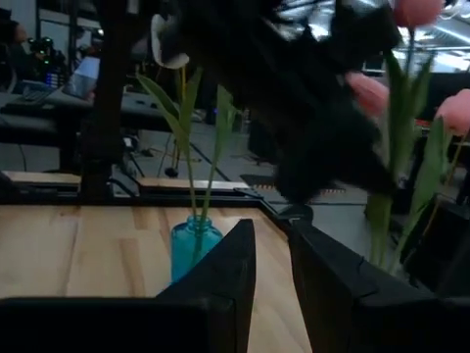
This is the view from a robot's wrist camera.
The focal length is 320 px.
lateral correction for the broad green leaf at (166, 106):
left
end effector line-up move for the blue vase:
89 millimeters to the left and 165 millimeters down
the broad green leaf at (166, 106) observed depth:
335 millimeters
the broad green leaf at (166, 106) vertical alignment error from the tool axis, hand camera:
9 millimeters up
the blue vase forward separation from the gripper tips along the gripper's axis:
275 millimeters
